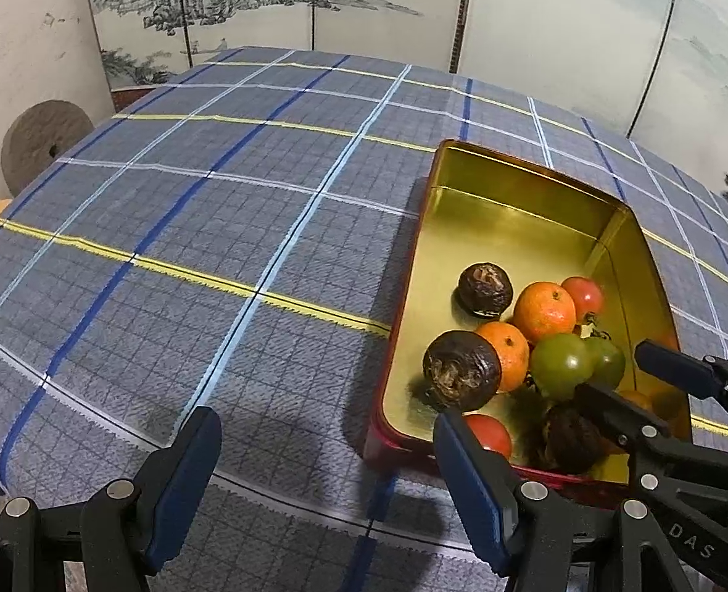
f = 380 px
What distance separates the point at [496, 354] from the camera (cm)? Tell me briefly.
Looking through the camera, the point at [496, 354] is about 17.0 centimetres away.
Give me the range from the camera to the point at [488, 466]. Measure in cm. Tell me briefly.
The estimated depth of the point at [488, 466] from the camera is 8.3 centimetres.
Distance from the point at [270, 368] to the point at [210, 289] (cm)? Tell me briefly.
From the point at [210, 289] to the point at [270, 368] it is 7.0 centimetres.
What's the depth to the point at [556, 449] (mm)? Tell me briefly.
The point at [556, 449] appears at a camera distance of 156 millimetres.
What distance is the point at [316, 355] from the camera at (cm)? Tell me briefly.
In camera coordinates, the point at [316, 355] has a depth of 20.2 centimetres.
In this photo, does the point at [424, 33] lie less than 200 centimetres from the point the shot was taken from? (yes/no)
Yes.
